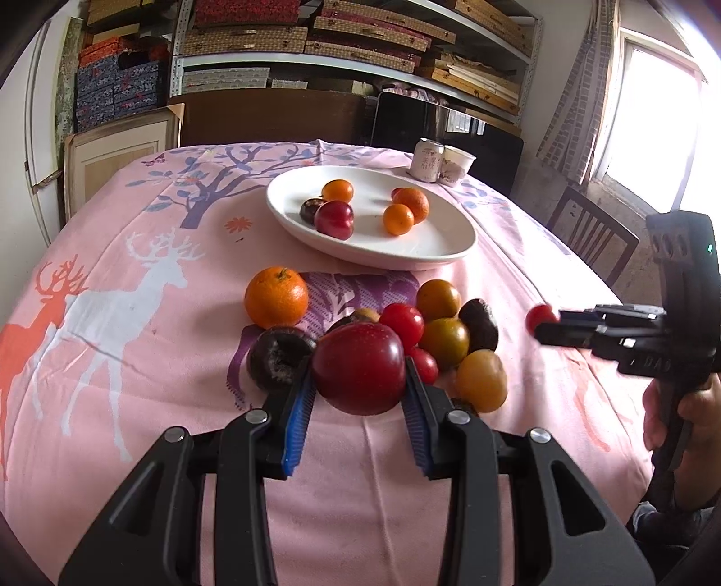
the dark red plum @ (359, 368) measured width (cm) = 4
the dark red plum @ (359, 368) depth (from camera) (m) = 0.09
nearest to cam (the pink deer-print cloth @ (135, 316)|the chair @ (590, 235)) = pink deer-print cloth
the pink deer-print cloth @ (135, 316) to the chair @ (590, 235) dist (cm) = 118
